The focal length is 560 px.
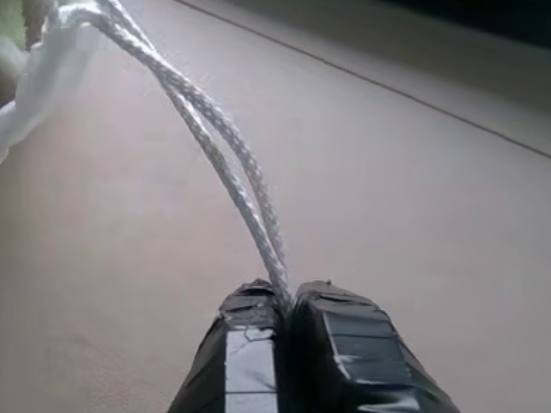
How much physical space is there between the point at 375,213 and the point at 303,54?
0.274 feet

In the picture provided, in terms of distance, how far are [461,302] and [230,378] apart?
8.3 cm

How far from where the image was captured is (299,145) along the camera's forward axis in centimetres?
17.0

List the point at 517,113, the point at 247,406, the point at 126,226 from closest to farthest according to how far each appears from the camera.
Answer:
1. the point at 247,406
2. the point at 126,226
3. the point at 517,113

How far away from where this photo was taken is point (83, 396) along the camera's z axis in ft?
0.343

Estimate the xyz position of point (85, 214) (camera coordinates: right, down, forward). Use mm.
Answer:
(-48, 2, 138)

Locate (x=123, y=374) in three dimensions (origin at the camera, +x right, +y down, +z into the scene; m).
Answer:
(-0.031, 0.034, 0.109)

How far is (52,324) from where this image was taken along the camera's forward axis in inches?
4.53

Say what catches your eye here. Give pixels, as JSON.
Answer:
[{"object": "doubled drawstring cord", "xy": [206, 128]}]

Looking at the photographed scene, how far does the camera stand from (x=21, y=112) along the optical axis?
4.57 inches

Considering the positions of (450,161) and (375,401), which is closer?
(375,401)

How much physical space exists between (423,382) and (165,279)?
7.5 cm

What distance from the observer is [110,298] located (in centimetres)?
12.2

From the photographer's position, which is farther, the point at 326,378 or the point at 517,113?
the point at 517,113

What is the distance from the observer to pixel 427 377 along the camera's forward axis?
0.227ft

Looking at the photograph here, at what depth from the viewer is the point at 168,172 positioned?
153mm

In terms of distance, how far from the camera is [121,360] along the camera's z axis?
0.365 feet

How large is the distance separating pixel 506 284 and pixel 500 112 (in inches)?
3.16
